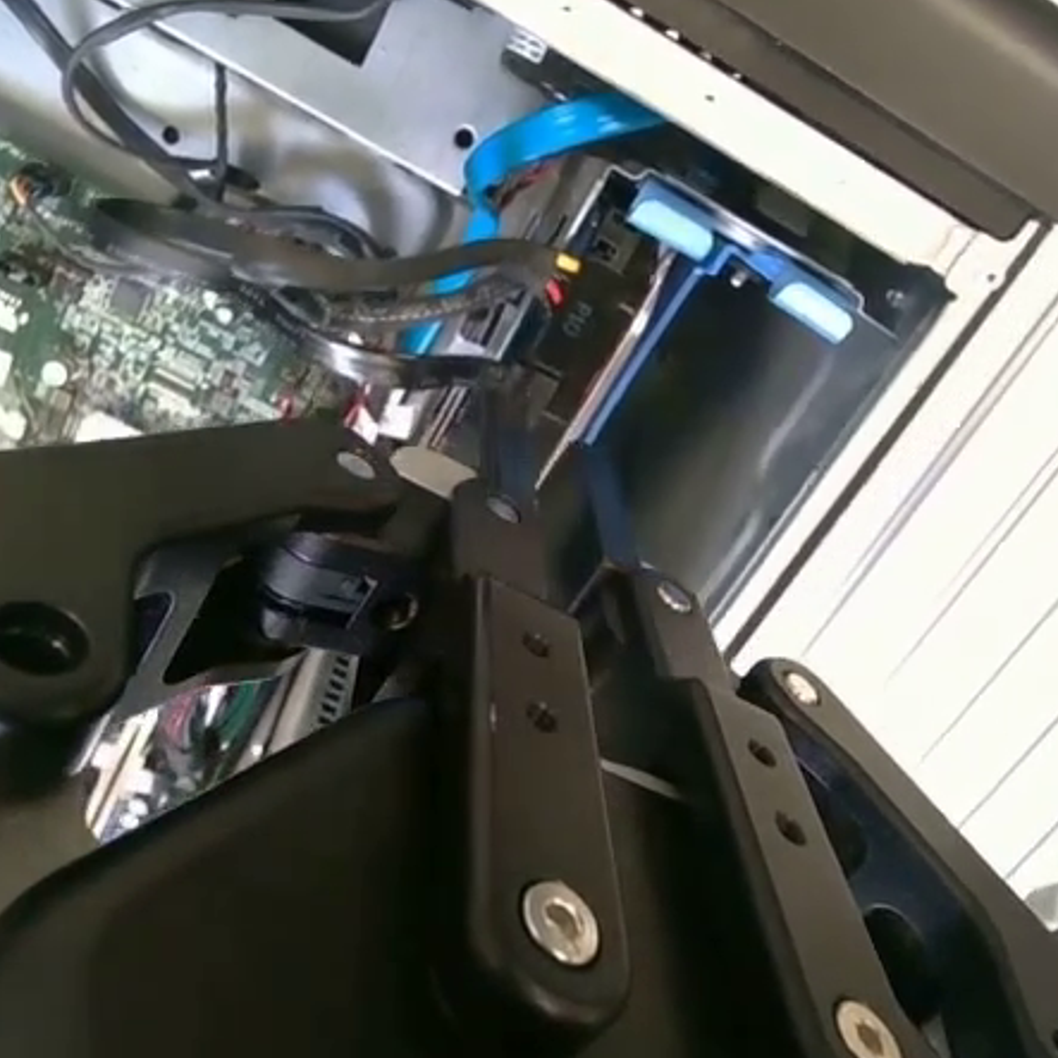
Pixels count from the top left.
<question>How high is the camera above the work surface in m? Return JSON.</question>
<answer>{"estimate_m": 0.336}</answer>
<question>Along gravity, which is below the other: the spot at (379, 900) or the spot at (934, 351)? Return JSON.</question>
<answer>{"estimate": "spot at (934, 351)"}</answer>
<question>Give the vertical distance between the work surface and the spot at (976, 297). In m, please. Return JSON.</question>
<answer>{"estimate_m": 0.164}</answer>
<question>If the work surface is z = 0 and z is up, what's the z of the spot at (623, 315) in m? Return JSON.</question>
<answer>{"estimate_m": 0.145}</answer>
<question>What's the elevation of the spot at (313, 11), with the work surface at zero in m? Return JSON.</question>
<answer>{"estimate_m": 0.099}</answer>
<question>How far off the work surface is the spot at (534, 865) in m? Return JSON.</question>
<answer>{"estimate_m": 0.284}</answer>
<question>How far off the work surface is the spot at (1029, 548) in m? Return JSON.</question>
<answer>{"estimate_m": 0.000}</answer>
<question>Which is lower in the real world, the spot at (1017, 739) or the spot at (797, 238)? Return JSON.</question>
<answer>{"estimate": "spot at (1017, 739)"}</answer>
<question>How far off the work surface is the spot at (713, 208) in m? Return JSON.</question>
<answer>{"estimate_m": 0.149}</answer>
